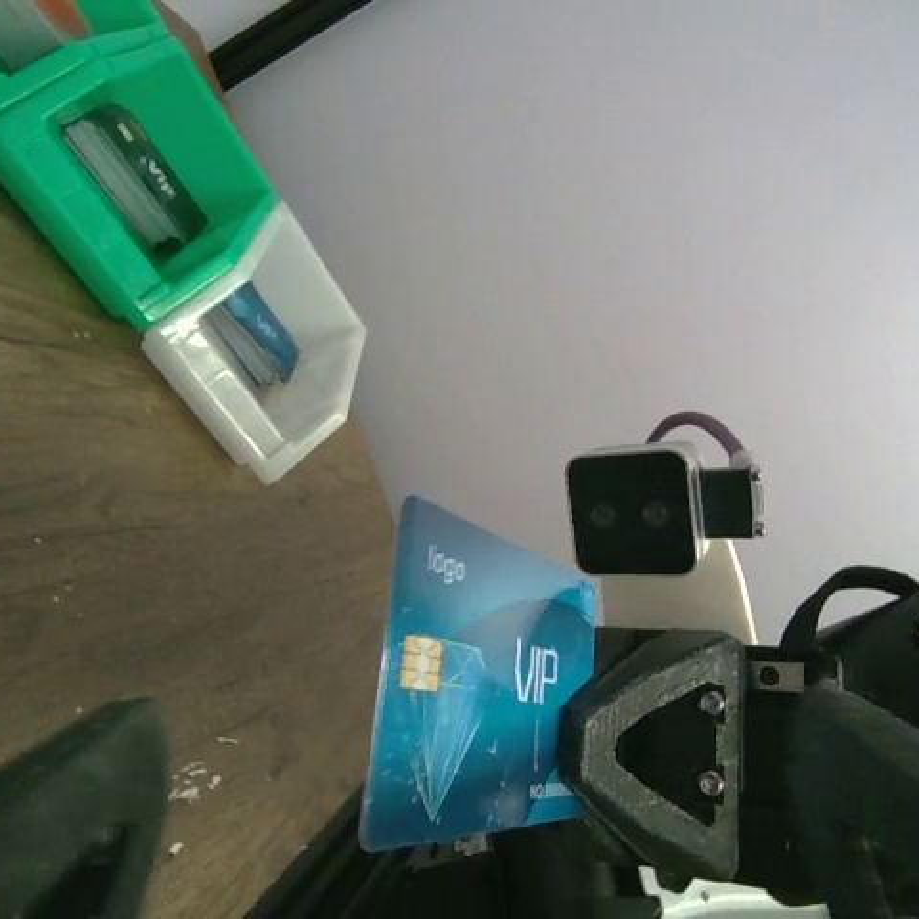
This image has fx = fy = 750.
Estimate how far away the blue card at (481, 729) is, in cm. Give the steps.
True size ~ 5.2 cm
Opposite edges: (467, 834), (506, 542)
Size in pixels = sqrt((506 - 467)**2 + (834 - 542)**2) = 295 px
Distance from the camera = focal length * true size / size in pixels = 750 * 5.2 / 295 = 13.2 cm
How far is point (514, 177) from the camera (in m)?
0.744
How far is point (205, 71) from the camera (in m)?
0.738
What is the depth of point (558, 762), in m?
0.162
